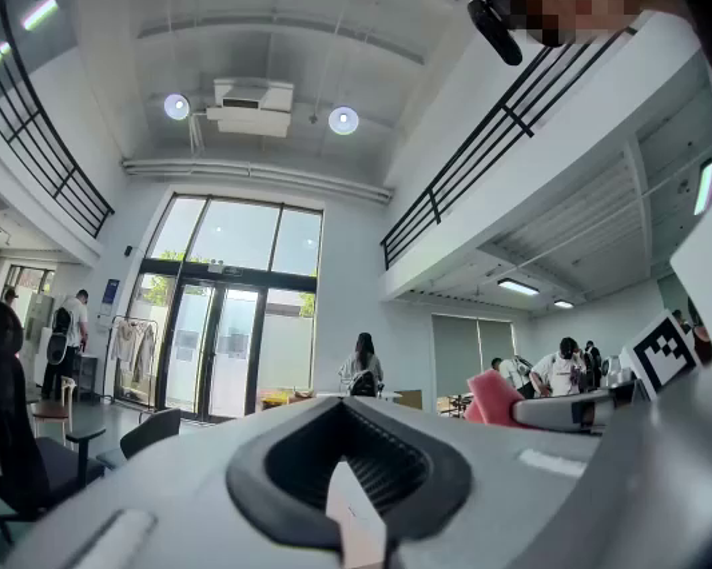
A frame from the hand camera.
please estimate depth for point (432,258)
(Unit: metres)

2.459 metres.

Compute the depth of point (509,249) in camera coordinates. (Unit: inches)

92.7 inches.

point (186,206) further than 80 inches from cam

Yes.

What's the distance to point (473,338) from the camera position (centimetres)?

409.1 centimetres.

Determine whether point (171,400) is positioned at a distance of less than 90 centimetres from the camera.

No.

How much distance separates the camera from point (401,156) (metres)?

3.396 metres.

